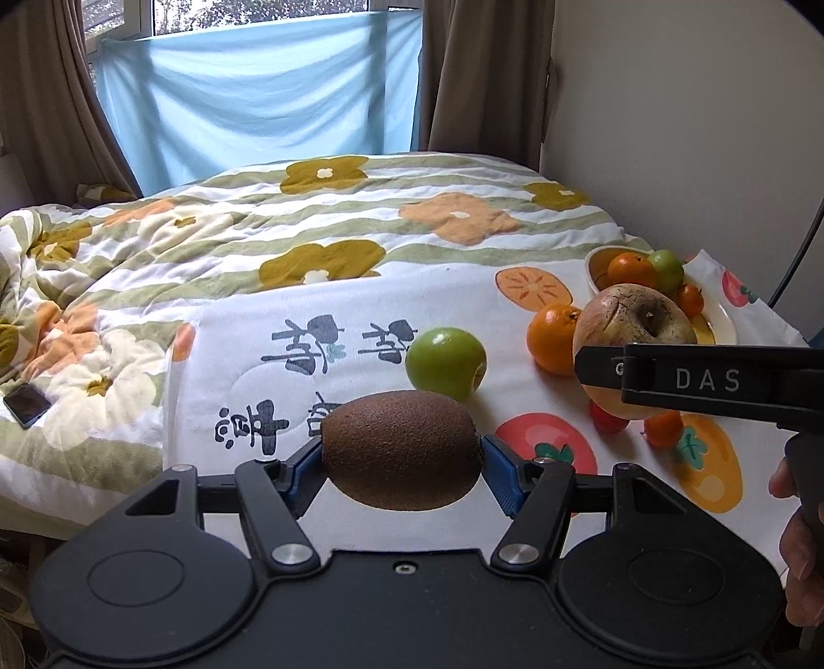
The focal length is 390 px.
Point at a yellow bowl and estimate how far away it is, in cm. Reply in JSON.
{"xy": [714, 326], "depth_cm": 34.4}
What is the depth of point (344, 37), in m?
1.080
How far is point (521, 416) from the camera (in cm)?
27.1
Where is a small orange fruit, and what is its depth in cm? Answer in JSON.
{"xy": [550, 331], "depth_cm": 28.0}
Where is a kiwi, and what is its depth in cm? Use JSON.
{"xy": [399, 449], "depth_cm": 12.0}
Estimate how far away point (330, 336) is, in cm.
32.3
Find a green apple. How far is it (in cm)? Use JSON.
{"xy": [444, 358], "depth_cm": 25.0}
